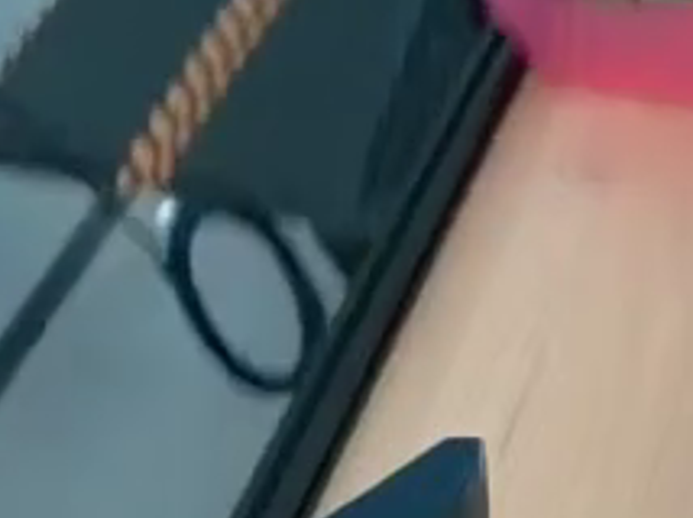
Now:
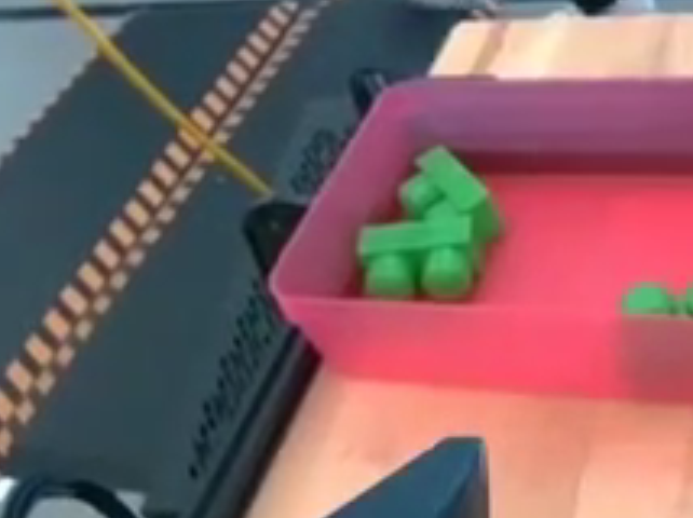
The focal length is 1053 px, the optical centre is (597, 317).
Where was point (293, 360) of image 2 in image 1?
[496, 68]
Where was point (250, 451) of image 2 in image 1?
[455, 162]
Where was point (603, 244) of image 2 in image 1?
out of view
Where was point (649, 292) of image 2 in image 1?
out of view
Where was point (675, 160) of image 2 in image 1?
out of view
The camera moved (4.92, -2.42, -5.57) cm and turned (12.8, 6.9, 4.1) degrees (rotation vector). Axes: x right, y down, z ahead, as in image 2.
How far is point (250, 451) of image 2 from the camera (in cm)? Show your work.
Same point in image 1: (455, 162)
Lens distortion: small
With the camera's turn undone = (455, 162) rotated by (-12.8, -6.9, -4.1) degrees = (322, 413)
Shift in x = 322 − 250 = 72 px
Pixels from centre = 322 − 597 = -275 px
Depth = (focal length × move right − pixels from centre × move ahead) / shift = (1053 × 4.92 − (-275) × (-5.57)) / 72 = (5180.76 − 1531.75) / 72 = 3649.01 / 72 = 50.7 cm
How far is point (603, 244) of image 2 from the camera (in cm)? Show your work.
Same point in image 1: out of view, so can't triangulate
Depth ≈ 58.7 cm
